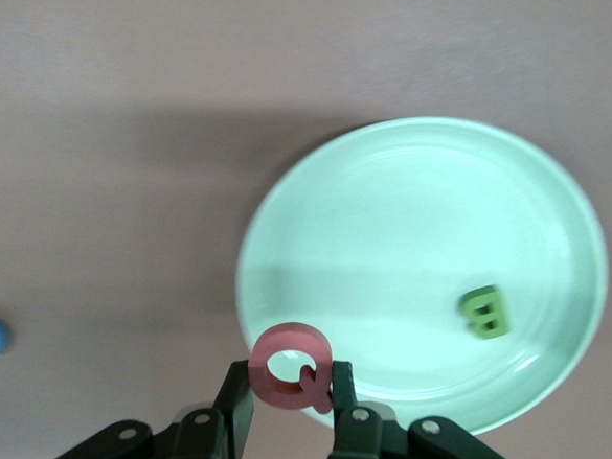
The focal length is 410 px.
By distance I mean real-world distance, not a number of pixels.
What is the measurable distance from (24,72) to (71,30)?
38 millimetres

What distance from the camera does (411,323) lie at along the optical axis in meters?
0.25

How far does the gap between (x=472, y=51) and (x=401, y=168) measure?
68 mm

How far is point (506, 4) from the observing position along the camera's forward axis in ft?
0.64

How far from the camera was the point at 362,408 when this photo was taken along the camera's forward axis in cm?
11.7

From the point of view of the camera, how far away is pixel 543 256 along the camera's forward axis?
0.745 ft

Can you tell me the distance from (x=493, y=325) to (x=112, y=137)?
0.825ft

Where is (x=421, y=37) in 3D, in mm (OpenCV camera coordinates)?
(59, -98, 205)

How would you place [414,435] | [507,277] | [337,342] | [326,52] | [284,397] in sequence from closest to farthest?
[414,435], [284,397], [326,52], [507,277], [337,342]

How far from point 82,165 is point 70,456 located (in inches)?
7.43

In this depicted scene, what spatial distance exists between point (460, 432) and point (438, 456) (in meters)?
0.01

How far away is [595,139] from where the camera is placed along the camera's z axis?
210 mm

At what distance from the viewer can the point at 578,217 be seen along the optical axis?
20.9 cm

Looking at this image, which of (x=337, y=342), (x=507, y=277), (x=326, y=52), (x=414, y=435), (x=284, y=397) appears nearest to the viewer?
(x=414, y=435)

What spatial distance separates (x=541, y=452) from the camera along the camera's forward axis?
0.27 metres

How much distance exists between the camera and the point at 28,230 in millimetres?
261

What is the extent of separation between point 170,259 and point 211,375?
88mm

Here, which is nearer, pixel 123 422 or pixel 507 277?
pixel 123 422

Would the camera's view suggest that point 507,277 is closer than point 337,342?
Yes

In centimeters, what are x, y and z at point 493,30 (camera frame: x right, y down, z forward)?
(9.4, -10.0, 20.0)

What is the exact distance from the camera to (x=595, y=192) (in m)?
0.22

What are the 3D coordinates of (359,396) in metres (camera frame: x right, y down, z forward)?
(0.035, 0.108, 0.259)

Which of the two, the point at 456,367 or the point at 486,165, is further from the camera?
the point at 456,367
